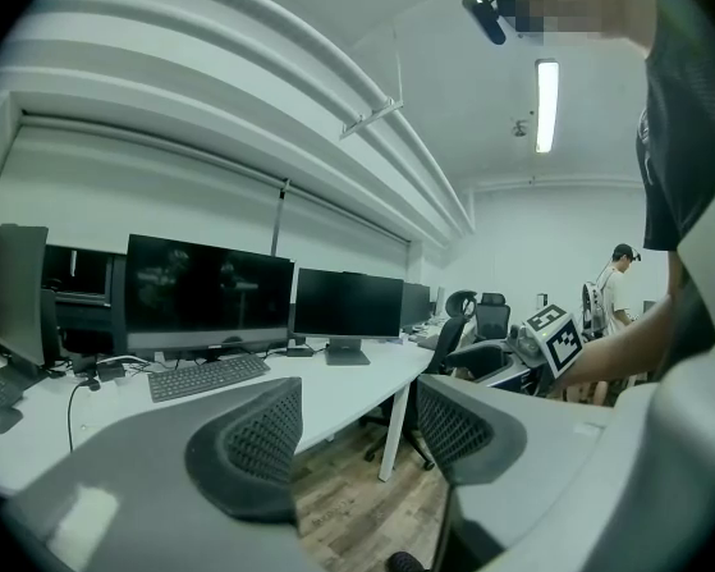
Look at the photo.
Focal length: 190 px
### Answer this for the image: point (282,141) closer to the camera than point (260,337)?
nope

### How far away does point (462,250) sit from the point where this was shot? Reply in plain English.
Looking through the camera, point (462,250) is about 2.92m away.

### Depth to point (402,232), please. Reply in plain English.
The image puts point (402,232) at a depth of 2.16m.

### Point (196,177) or point (408,346), which one's closer? Reply in plain English.
Depth-wise, of point (408,346) and point (196,177), the nearer is point (196,177).

### Estimate how far from the lens point (389,160) is. Reply in plain English.
The range from the camera to point (389,160) is 1.22m.

